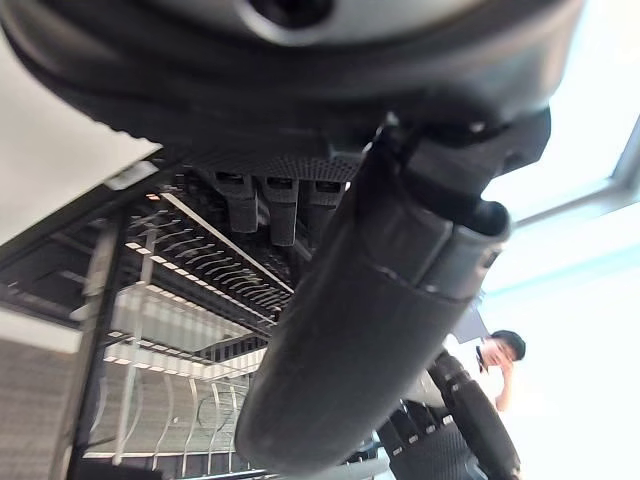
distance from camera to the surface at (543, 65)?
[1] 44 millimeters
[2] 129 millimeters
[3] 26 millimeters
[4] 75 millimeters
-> 1
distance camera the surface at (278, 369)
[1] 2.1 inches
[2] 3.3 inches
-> 2
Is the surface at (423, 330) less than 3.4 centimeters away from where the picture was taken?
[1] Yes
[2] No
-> 2
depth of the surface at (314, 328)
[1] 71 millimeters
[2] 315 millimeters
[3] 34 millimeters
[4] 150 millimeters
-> 1
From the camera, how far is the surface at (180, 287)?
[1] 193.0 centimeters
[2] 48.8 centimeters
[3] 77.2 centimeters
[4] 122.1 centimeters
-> 2
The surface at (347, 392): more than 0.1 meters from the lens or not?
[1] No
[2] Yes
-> 1
